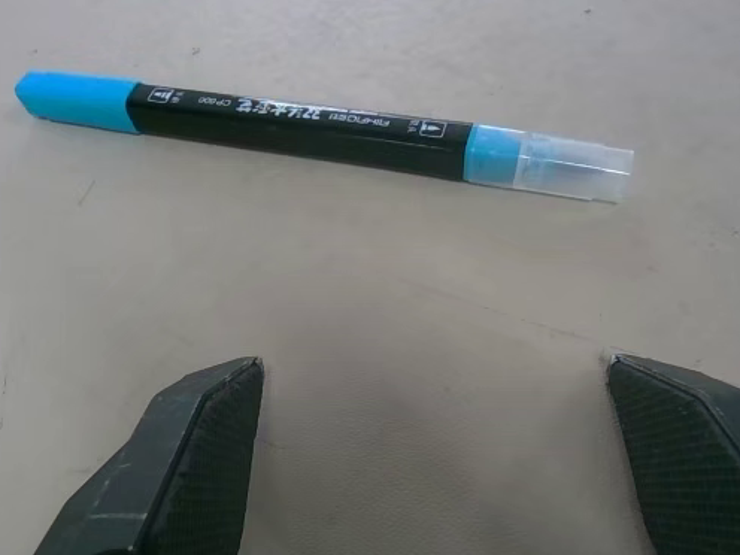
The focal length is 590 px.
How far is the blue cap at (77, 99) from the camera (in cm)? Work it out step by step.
Physical size ≈ 1.1 cm
Opposite edges: (74, 122), (82, 75)
Size in pixels = √((82 − 74)² + (122 − 75)²) = 48 px
Distance from the camera = focal length × physical size / size in pixels = 590 × 1.1 / 48 = 13.5 cm
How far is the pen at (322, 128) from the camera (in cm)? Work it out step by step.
Physical size ≈ 1.1 cm
Opposite edges: (319, 157), (326, 106)
Size in pixels = √((326 − 319)² + (157 − 106)²) = 51 px
Distance from the camera = focal length × physical size / size in pixels = 590 × 1.1 / 51 = 12.7 cm
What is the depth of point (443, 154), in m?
0.119
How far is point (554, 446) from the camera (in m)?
0.098
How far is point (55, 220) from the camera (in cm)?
13.3
